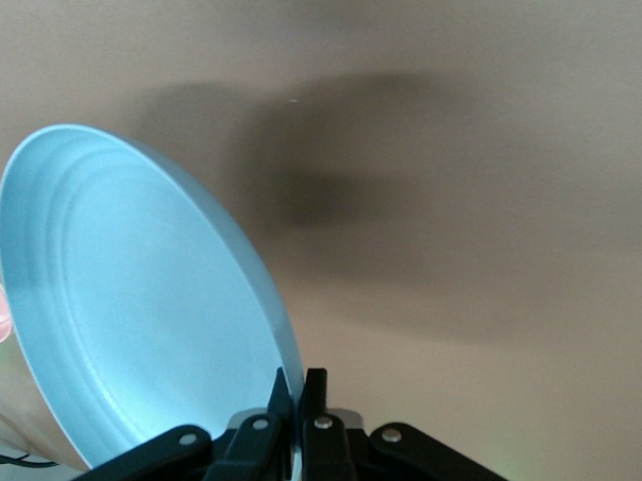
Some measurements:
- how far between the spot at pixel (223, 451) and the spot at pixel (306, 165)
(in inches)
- 7.6 inches
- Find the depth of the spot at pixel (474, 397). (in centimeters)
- 35.6 centimeters
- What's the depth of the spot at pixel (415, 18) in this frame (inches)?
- 8.0 inches
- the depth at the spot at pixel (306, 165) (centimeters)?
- 27.1 centimeters
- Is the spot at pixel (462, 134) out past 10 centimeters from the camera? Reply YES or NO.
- YES
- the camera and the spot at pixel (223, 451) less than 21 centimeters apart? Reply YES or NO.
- YES
